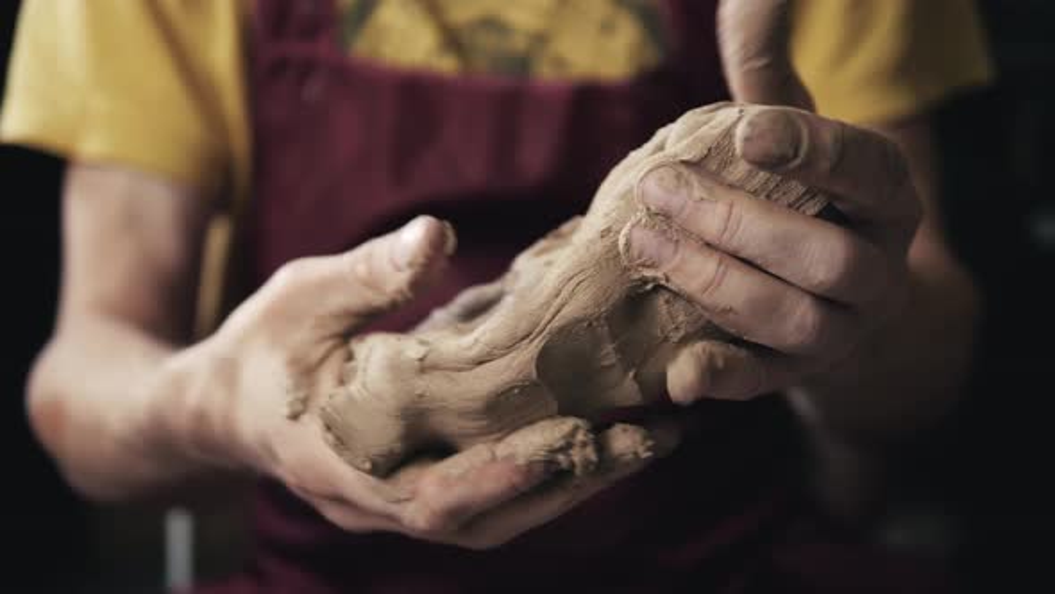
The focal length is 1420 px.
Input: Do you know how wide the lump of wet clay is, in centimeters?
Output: 8.7 centimetres
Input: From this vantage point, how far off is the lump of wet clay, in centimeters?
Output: 52.3 centimetres
